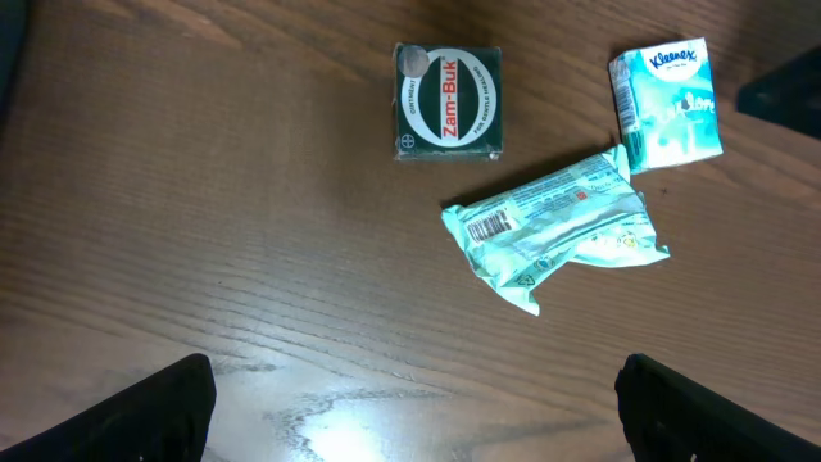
<question>Is the teal packet located at (660,75)'s pixel column index in the image lower than the barcode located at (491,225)'s?</question>
<answer>no</answer>
<question>If a laser pointer held at the teal packet located at (660,75) put its dot on the barcode, in which direction across the image was it shining, left or right?</question>
<answer>left</answer>
